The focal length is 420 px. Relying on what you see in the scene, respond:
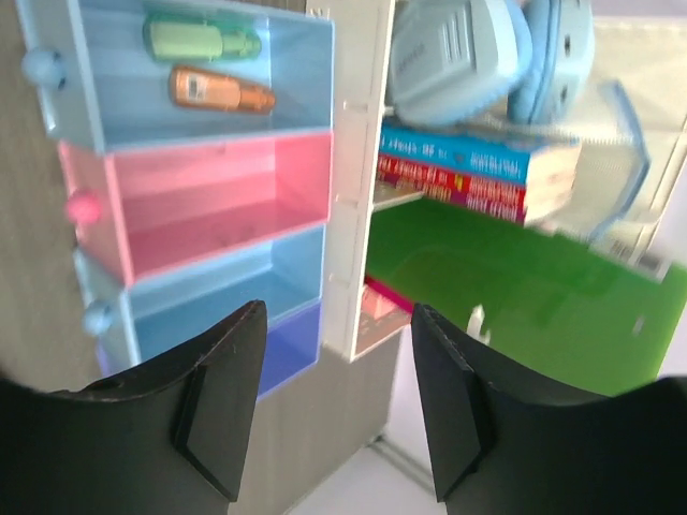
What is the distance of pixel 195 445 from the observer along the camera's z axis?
0.078 metres

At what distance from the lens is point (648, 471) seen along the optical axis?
0.038 metres

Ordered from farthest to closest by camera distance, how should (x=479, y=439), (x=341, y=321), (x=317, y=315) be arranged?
(x=341, y=321), (x=317, y=315), (x=479, y=439)

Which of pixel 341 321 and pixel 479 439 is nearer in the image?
pixel 479 439

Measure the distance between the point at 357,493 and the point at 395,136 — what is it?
0.642 m

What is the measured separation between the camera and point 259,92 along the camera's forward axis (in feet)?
1.057

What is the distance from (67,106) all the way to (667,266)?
49.1 centimetres

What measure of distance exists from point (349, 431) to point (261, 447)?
0.201m

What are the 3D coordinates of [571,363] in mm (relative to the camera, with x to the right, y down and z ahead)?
(162, 76, 299)

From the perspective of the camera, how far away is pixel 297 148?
34.9 centimetres

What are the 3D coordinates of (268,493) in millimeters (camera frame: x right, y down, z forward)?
(-103, 317, 561)

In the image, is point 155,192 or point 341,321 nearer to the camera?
point 155,192

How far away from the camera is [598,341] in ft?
1.029

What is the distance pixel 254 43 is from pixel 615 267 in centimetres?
36.5

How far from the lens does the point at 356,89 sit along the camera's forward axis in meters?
0.335

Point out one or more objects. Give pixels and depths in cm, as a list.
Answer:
- mint highlighter [205,41]: 28.0 cm
- light blue tray [269,64]: 33.8 cm
- purple tray [288,348]: 41.8 cm
- pink tray [205,205]: 33.6 cm

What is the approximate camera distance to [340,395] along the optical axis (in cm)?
61.4

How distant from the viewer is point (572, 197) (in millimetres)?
440
